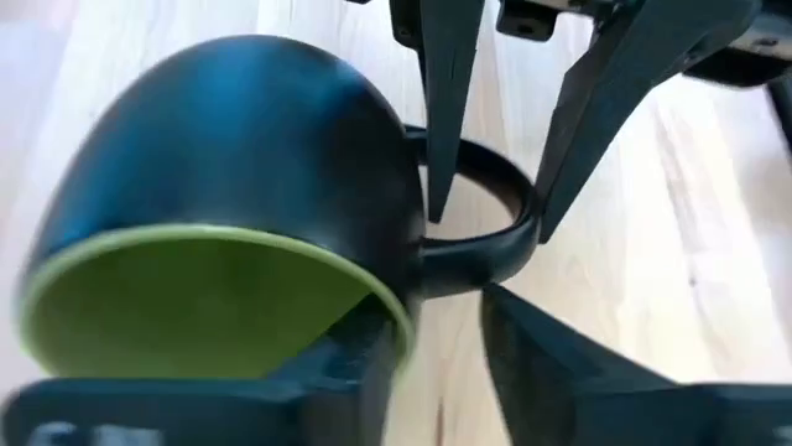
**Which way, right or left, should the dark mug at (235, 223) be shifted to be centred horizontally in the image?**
Right.

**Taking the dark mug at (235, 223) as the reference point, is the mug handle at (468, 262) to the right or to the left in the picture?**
Right.

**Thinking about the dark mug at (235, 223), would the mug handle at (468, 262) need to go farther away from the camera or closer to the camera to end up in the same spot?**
Closer.

